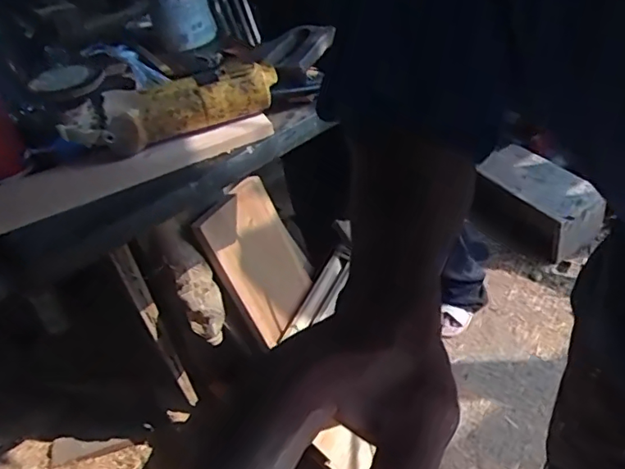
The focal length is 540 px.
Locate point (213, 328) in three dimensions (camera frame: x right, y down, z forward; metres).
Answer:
(-0.179, 0.170, 0.976)

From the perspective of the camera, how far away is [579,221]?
5.023 ft

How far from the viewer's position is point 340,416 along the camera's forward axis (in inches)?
7.51

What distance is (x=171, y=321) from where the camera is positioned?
1048 millimetres

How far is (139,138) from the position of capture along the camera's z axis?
656 millimetres

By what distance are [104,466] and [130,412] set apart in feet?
1.200

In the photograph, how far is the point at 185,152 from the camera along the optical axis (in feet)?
2.177

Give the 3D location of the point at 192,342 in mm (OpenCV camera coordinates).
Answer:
(-251, 225, 1125)

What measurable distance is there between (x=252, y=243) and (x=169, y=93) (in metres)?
0.400

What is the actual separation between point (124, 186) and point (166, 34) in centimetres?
37.9

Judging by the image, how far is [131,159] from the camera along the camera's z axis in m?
0.665

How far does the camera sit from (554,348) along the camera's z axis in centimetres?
138.6

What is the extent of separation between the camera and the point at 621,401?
531 mm

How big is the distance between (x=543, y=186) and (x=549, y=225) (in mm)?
114

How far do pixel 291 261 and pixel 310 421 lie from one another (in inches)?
36.28

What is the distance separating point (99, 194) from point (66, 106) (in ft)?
0.386

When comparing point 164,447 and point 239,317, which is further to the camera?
point 164,447

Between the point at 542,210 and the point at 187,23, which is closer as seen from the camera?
the point at 187,23

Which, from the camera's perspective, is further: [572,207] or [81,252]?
[572,207]

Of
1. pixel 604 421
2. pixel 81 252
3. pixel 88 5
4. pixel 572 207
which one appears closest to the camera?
pixel 604 421

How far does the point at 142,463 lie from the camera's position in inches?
52.12

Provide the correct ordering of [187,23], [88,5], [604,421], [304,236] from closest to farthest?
[604,421]
[88,5]
[187,23]
[304,236]

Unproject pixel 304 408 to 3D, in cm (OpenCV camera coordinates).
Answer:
(-0.3, 5.8, 17.9)
